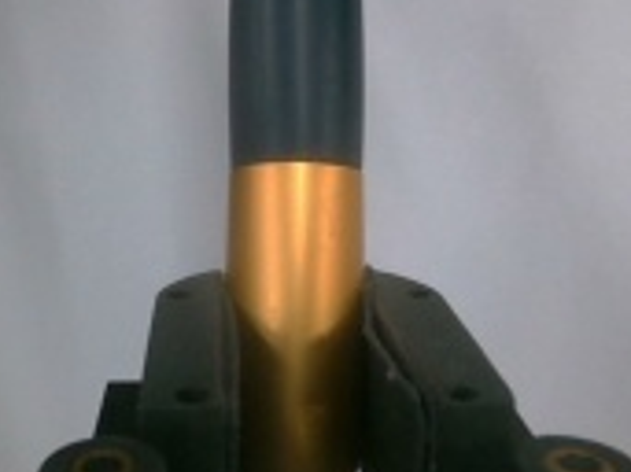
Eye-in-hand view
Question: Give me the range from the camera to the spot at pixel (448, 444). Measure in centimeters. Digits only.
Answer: 6.8

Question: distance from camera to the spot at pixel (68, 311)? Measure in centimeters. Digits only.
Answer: 19.1

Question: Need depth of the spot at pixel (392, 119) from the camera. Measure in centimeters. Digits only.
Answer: 20.4

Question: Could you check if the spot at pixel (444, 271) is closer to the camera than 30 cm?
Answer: Yes

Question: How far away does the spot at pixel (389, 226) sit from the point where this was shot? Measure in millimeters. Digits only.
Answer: 193

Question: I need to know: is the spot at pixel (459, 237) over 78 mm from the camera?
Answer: Yes

